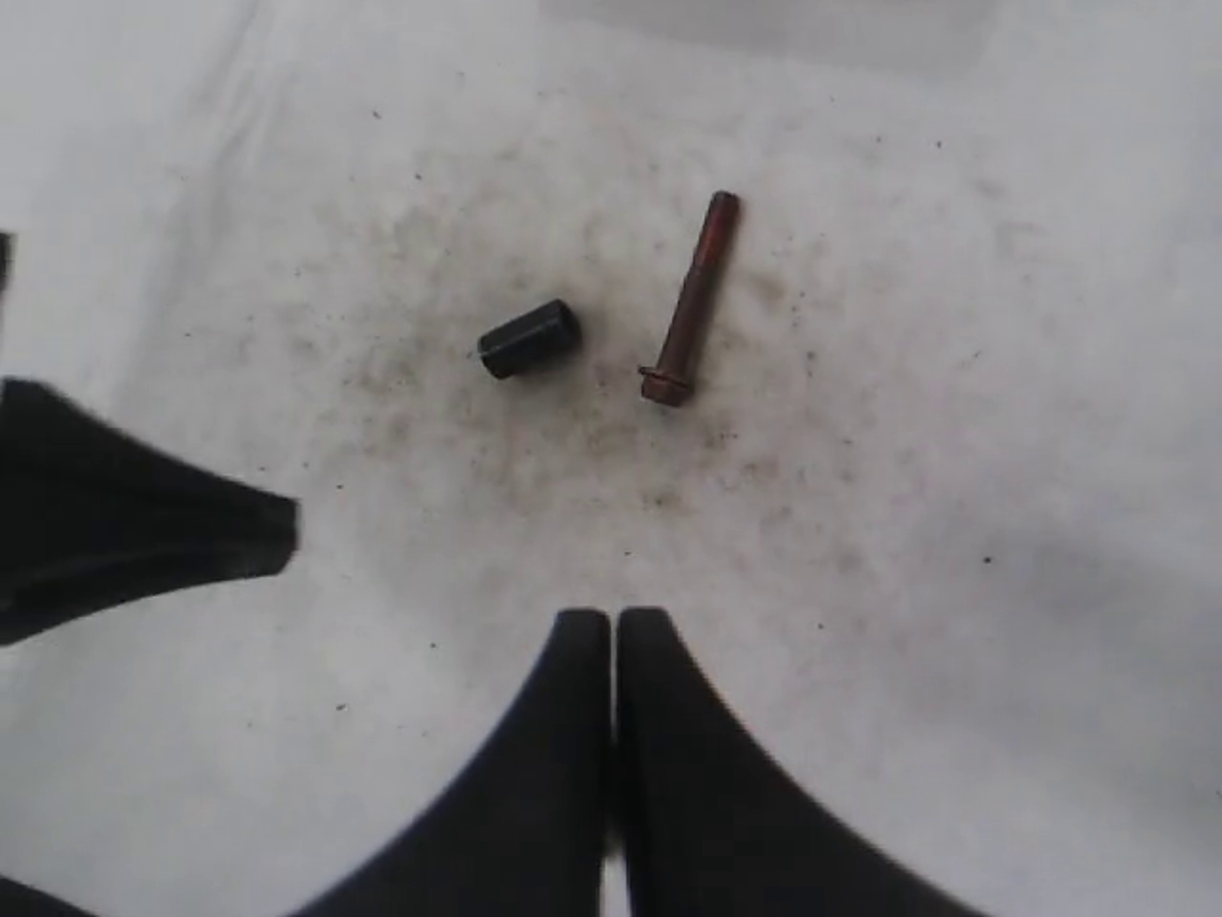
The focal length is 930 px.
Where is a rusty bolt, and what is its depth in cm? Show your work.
Location: (669, 383)
Endpoints: (660, 402), (716, 193)
Span in pixels = sqrt((716 - 660)**2 + (402 - 193)**2) = 216 px
Actual span ~ 7.4 cm
Depth = focal length * actual span / span in pixels = 930 * 7.4 / 216 = 31.9 cm
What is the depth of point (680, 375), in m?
0.320
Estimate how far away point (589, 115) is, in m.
0.350
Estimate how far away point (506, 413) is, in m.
0.352
